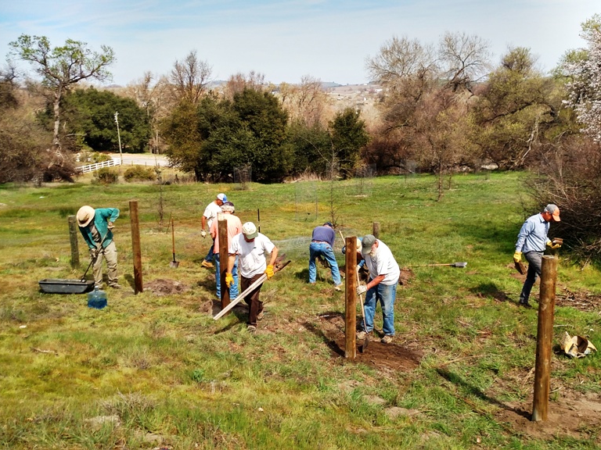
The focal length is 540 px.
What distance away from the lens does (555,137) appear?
35.0 meters

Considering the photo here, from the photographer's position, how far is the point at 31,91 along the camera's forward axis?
4496 centimetres

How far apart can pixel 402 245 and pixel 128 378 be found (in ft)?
33.5

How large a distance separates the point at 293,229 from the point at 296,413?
1296cm

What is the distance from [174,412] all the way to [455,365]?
160 inches

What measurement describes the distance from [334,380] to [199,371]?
5.74ft

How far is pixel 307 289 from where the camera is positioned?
11214 millimetres

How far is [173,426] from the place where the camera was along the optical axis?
522 centimetres

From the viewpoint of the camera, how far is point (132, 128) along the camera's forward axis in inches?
2624

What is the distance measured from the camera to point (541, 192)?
15.2 metres

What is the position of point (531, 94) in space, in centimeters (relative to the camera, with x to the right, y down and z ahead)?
(1859, -1055, 4183)

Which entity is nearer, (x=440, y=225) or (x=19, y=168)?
(x=440, y=225)

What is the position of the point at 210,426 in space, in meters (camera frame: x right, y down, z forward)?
(-0.86, 1.94, 5.23)

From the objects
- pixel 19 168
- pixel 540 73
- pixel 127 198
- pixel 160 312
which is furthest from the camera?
pixel 540 73

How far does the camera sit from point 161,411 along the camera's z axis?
543cm

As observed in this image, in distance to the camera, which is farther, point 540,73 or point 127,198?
point 540,73

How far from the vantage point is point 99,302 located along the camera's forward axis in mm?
9749

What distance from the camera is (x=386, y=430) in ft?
18.6

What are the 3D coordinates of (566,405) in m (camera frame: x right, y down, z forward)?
(3.23, 2.21, 6.31)

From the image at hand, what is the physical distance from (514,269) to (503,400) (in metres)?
6.70

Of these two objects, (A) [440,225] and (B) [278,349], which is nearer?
(B) [278,349]

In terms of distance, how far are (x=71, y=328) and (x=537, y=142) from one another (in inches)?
1514

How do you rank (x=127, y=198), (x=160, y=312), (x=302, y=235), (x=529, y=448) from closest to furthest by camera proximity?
(x=529, y=448), (x=160, y=312), (x=302, y=235), (x=127, y=198)
